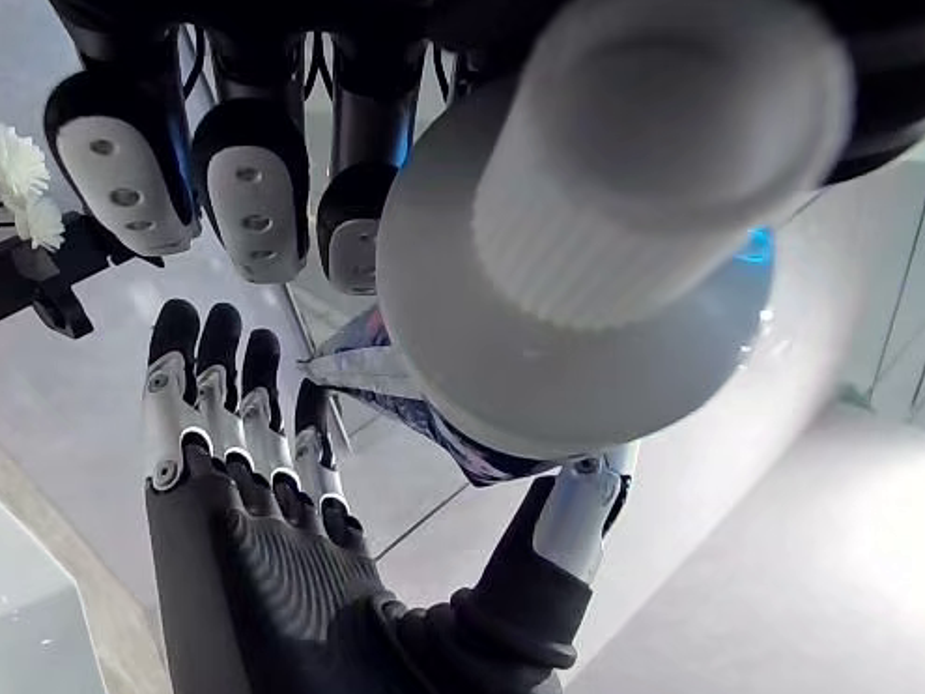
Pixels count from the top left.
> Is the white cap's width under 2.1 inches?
Yes
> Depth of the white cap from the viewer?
1.8 inches
